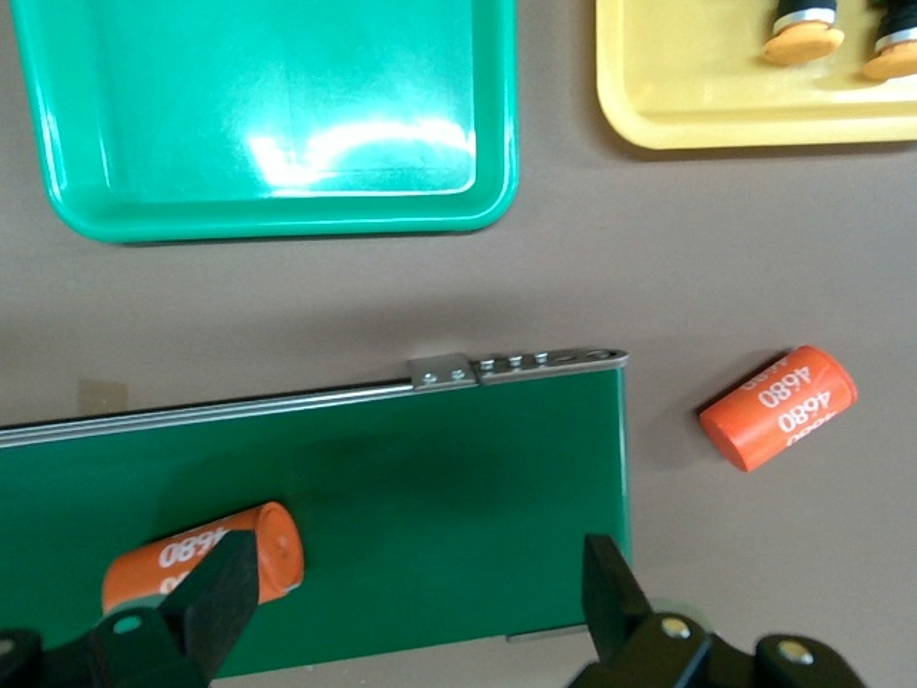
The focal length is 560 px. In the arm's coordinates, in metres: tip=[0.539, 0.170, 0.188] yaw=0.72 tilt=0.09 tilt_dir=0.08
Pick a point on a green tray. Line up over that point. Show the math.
Green tray: pixel (271, 85)
Spot straight below the gripper: (421, 422)
Error right in the image ≈ -0.081 m
Error up in the image ≈ 0.181 m
Image right, in the arm's axes = (cos(yaw), sin(yaw)) = (cos(0.72), sin(0.72)) = (0.752, 0.659)
Image up, in the arm's axes = (-sin(yaw), cos(yaw)) = (-0.659, 0.752)
Move = error right × image right + error up × image up = -0.081 × (0.752, 0.659) + 0.181 × (-0.659, 0.752) = (-0.180, 0.083) m
Goal = tip + move = (0.539, 0.170) + (-0.180, 0.083) = (0.359, 0.253) m
Length of the move = √((-0.180)² + 0.083²) = 0.198 m
Lined up to begin with (within 0.02 m)? 0.198 ≥ 0.02, so no
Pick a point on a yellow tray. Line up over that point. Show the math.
Yellow tray: pixel (675, 121)
Spot straight below the gripper: (421, 422)
Error right in the image ≈ 0.150 m
Error up in the image ≈ 0.160 m
Image right, in the arm's axes = (cos(yaw), sin(yaw)) = (cos(0.72), sin(0.72)) = (0.752, 0.659)
Image up, in the arm's axes = (-sin(yaw), cos(yaw)) = (-0.659, 0.752)
Move = error right × image right + error up × image up = 0.150 × (0.752, 0.659) + 0.160 × (-0.659, 0.752) = (0.007, 0.219) m
Goal = tip + move = (0.539, 0.170) + (0.007, 0.219) = (0.546, 0.389) m
Length of the move = √(0.007² + 0.219²) = 0.219 m
Lined up to begin with (within 0.02 m)? 0.219 ≥ 0.02, so no
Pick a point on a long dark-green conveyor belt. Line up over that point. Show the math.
Long dark-green conveyor belt: pixel (431, 457)
Spot straight below the gripper: (421, 422)
Error right in the image ≈ 0.006 m
Error up in the image ≈ -0.019 m
Image right, in the arm's axes = (cos(yaw), sin(yaw)) = (cos(0.72), sin(0.72)) = (0.752, 0.659)
Image up, in the arm's axes = (-sin(yaw), cos(yaw)) = (-0.659, 0.752)
Move = error right × image right + error up × image up = 0.006 × (0.752, 0.659) + (-0.019) × (-0.659, 0.752) = (0.017, -0.010) m
Goal = tip + move = (0.539, 0.170) + (0.017, -0.010) = (0.556, 0.160) m
Length of the move = √(0.017² + (-0.010)²) = 0.01972 m
Lined up to begin with (within 0.02 m)? 0.01972 < 0.02, so yes
